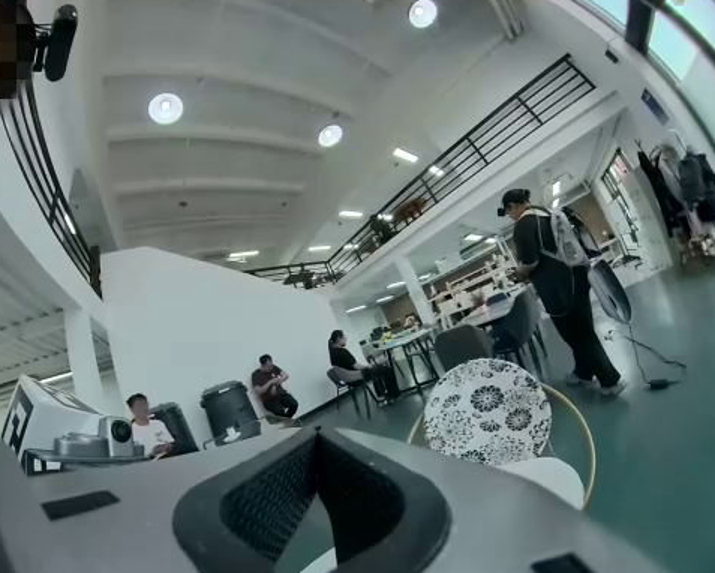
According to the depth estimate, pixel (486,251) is 4.12 meters from the camera.
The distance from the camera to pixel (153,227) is 4.07 meters.
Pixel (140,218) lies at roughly 3.68 meters from the camera.
